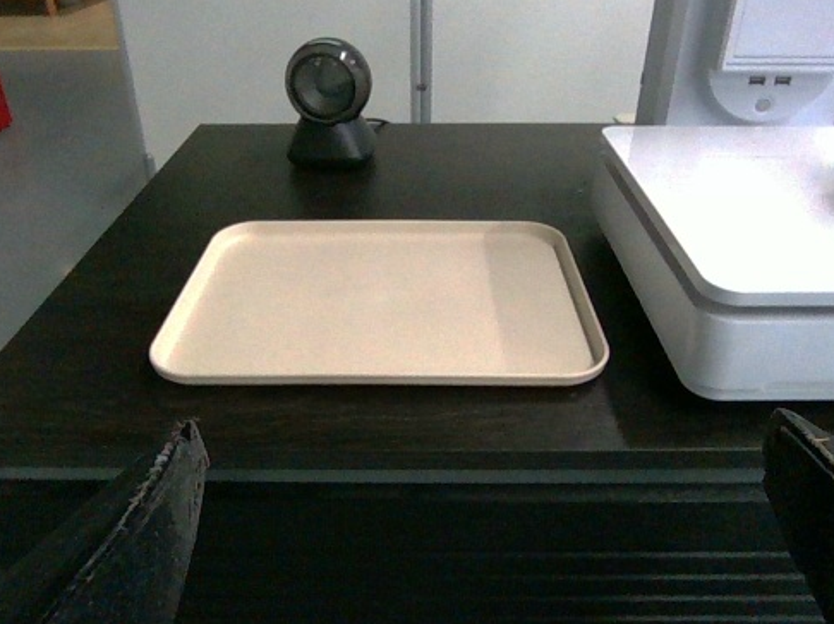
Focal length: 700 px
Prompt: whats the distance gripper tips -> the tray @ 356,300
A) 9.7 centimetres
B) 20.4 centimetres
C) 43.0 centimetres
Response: C

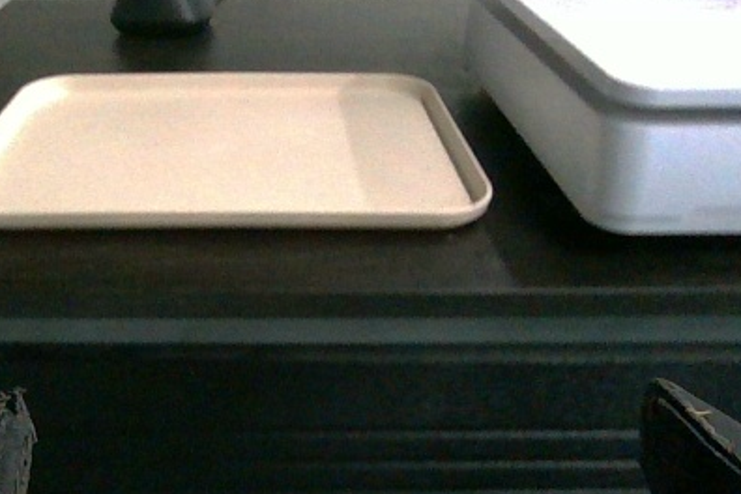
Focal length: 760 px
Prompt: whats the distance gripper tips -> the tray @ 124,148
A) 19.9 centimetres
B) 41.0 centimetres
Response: B

